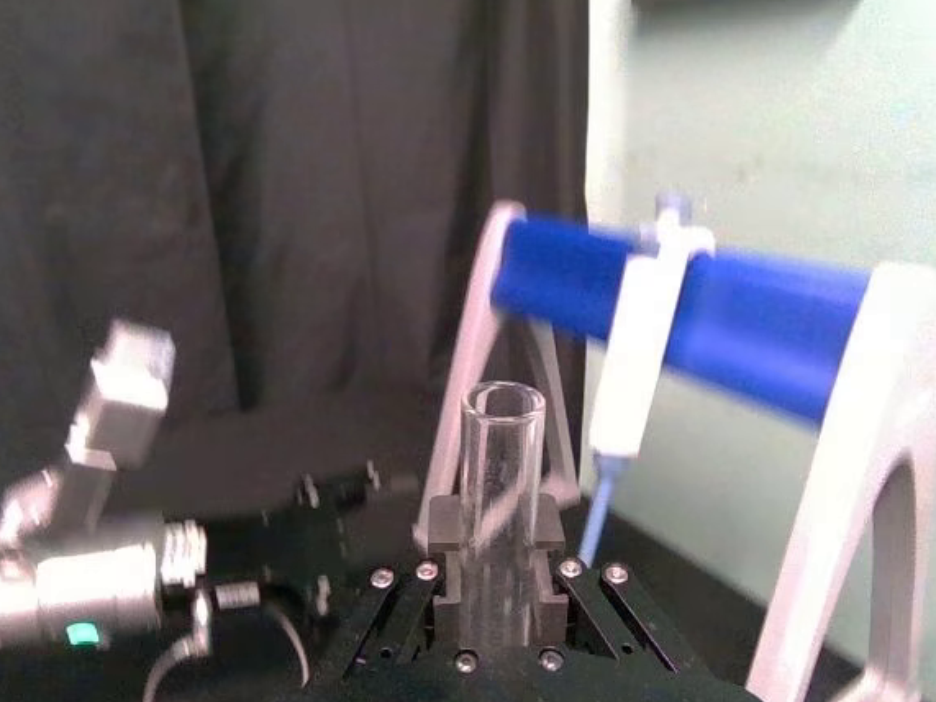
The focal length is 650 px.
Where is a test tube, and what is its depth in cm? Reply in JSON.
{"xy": [482, 601], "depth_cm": 14.0}
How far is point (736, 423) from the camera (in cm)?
80.6
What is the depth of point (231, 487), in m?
0.627
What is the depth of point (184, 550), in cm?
33.9
